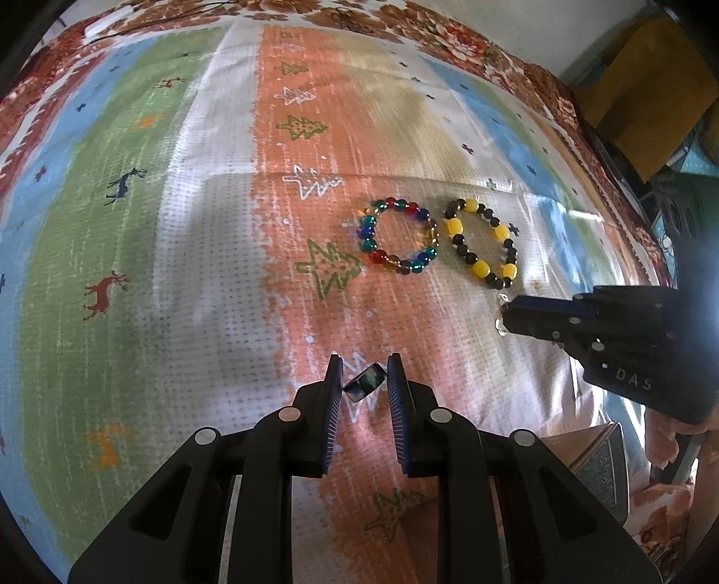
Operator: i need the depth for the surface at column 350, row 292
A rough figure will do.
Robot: 0.16 meters
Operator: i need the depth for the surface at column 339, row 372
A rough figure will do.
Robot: 0.11 meters
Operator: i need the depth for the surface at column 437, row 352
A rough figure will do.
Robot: 0.17 meters
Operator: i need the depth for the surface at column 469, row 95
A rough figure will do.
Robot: 0.38 meters
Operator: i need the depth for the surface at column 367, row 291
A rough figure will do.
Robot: 0.17 meters
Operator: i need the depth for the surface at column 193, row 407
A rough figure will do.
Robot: 0.11 meters
